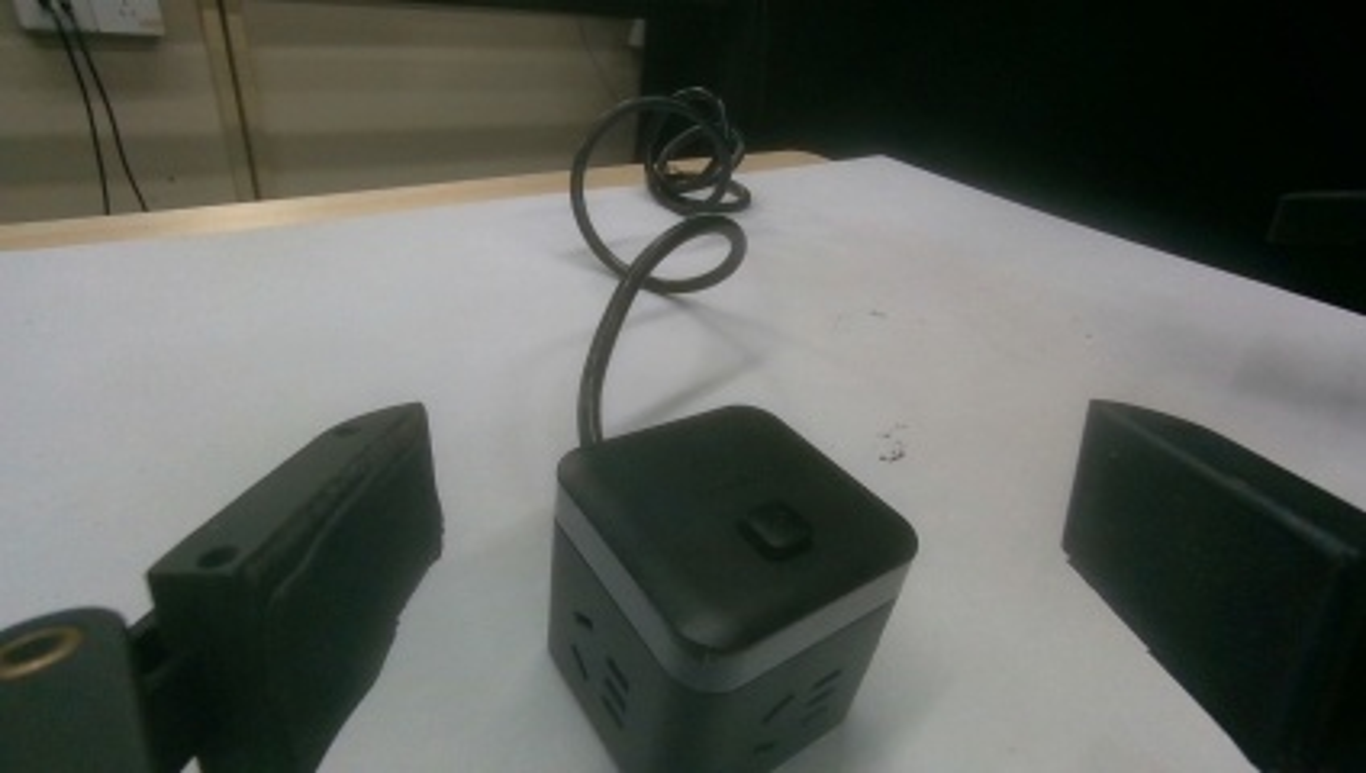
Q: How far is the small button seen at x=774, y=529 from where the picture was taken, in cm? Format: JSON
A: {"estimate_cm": 13.4}
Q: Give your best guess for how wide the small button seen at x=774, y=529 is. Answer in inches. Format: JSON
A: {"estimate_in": 0.5}
